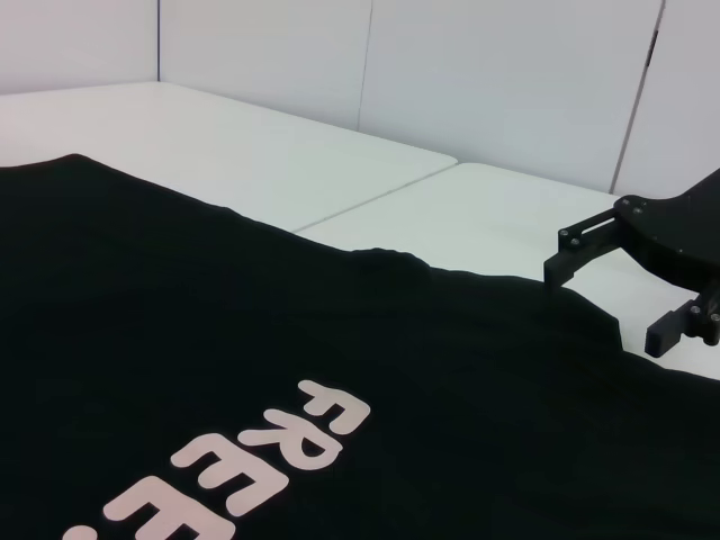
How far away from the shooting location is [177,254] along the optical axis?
53.3cm

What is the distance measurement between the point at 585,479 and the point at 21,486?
265 millimetres

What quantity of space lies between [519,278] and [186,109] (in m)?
0.619

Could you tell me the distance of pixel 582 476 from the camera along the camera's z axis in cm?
34.8

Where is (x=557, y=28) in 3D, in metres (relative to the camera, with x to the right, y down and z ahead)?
(0.244, -0.293, 0.825)

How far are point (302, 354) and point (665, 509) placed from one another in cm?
21.3

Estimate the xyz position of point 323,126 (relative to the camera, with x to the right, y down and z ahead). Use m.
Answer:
(-0.042, -0.215, 0.999)

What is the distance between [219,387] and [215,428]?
0.118ft

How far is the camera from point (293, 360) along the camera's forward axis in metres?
0.417

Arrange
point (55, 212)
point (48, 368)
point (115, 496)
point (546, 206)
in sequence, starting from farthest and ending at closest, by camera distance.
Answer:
point (546, 206), point (55, 212), point (48, 368), point (115, 496)

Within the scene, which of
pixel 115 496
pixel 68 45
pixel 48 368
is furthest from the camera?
pixel 68 45

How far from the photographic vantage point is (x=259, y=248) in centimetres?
56.2

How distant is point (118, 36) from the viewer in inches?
41.32

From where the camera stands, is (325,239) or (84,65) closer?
(325,239)

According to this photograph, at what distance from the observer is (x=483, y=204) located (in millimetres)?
759

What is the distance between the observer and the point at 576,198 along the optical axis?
0.821 metres

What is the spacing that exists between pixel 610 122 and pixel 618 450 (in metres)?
0.562

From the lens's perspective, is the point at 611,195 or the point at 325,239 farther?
the point at 611,195

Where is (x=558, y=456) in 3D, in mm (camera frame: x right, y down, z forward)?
(108, 96, 361)

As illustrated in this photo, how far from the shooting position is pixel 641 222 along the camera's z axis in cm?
42.1

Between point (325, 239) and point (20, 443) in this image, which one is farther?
point (325, 239)

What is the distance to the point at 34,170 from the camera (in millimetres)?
666

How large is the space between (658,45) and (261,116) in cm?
53.1
